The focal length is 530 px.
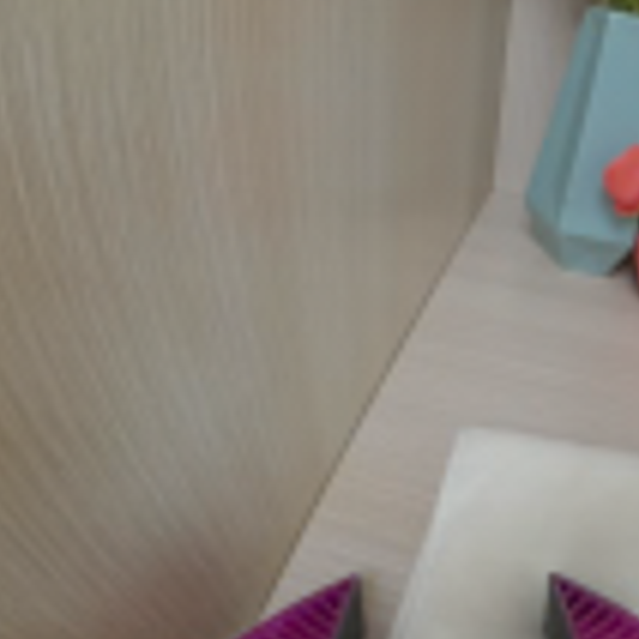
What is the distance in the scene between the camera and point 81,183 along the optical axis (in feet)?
0.282

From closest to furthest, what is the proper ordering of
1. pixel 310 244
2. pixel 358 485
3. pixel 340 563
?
pixel 310 244 < pixel 340 563 < pixel 358 485

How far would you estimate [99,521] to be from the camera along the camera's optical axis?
0.104 metres

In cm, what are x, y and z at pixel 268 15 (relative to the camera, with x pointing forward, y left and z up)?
(11.9, 1.8, 7.8)

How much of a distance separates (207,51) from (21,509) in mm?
100

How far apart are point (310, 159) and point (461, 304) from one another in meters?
0.207

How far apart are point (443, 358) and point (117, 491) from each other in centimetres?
22.3

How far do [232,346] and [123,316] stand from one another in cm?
4.6

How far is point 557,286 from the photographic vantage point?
0.348 meters

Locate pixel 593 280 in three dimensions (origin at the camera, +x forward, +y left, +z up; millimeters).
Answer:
(352, -200, 33)

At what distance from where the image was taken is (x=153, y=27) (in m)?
0.088

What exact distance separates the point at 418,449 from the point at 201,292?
157mm

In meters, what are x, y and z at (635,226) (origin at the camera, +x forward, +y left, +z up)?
(0.305, -0.207, 0.069)

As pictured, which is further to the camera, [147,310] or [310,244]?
[310,244]

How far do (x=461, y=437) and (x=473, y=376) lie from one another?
47 millimetres

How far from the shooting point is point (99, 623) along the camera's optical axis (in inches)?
4.04

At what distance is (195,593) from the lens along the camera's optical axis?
0.471 feet

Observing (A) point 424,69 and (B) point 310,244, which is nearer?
(B) point 310,244

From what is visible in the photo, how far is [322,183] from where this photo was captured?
0.571ft

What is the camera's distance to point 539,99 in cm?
42.1

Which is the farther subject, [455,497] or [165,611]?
[455,497]

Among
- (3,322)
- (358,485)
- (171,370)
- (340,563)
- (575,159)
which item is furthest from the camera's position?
(575,159)

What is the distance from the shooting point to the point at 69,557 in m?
0.095
